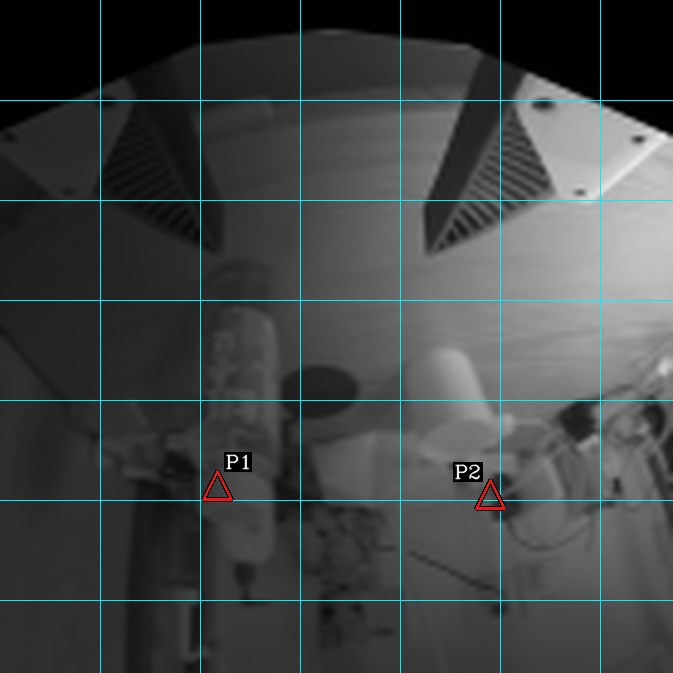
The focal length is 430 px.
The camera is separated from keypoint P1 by 8.2 inches.
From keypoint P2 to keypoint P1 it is 18.2 inches.
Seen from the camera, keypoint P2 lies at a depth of 21.5 inches.
